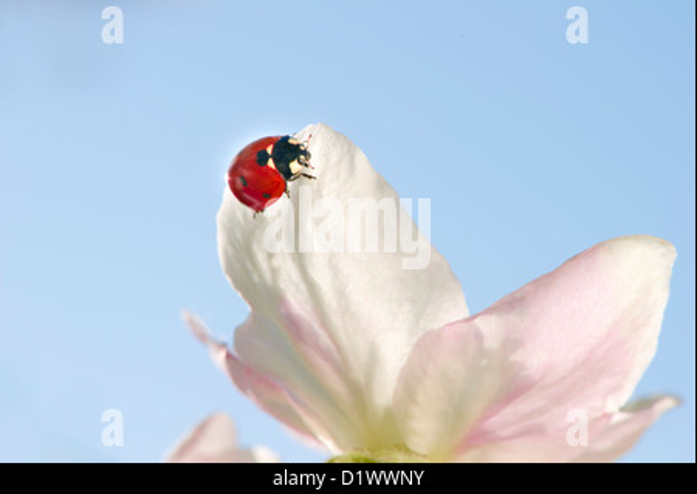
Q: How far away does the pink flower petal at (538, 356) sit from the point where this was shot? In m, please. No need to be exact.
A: I'd say 0.09 m.
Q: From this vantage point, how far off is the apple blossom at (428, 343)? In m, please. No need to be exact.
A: Somewhere near 0.10 m.
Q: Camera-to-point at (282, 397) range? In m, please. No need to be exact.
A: That's 0.10 m.
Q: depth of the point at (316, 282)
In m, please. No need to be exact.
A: It's 0.10 m away.
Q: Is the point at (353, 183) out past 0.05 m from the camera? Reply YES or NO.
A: YES
